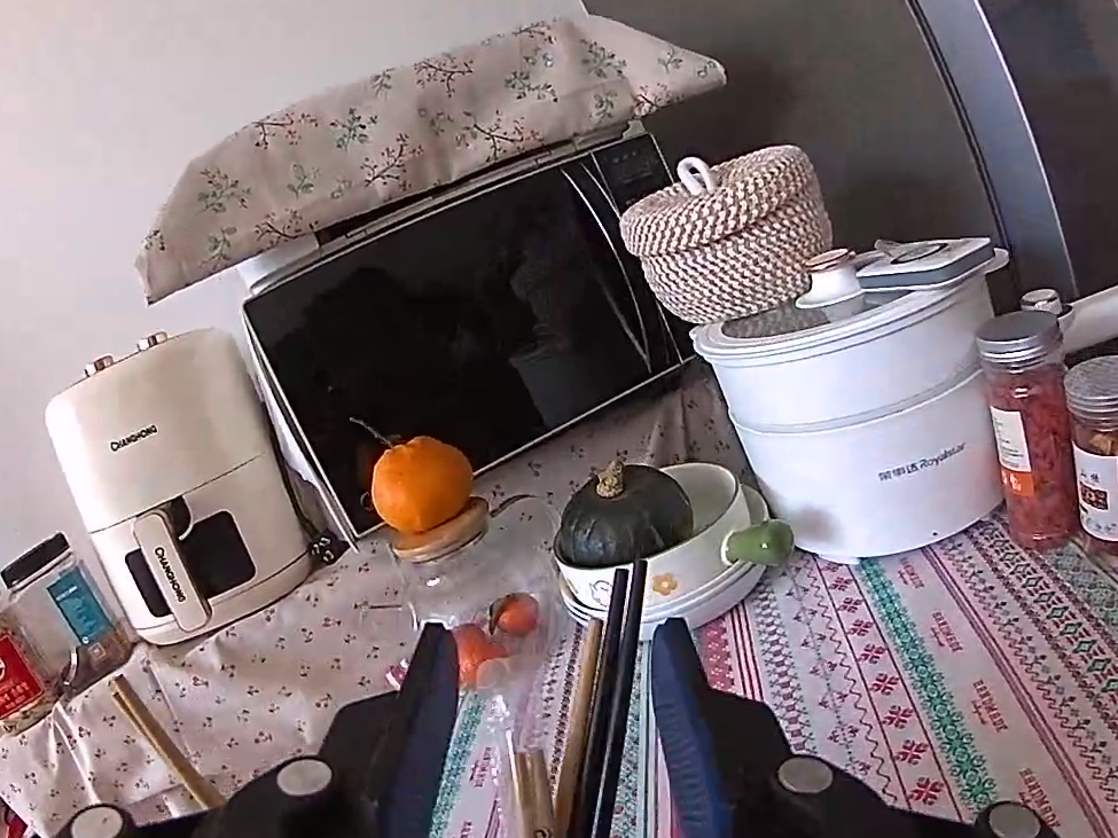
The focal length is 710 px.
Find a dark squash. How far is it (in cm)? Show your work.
Position in the image: (630, 513)
Edge pixels: (554, 548), (679, 486)
Span in the image = √((679 - 554)² + (548 - 486)²) = 140 px
True span ≈ 10.2 cm
Depth = focal length · true span / span in the image = 710 · 10.2 / 140 = 51.7 cm
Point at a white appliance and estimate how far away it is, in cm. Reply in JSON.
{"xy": [165, 446], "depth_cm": 60.3}
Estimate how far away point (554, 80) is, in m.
0.604
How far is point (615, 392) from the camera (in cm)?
70.1
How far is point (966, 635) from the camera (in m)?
0.355
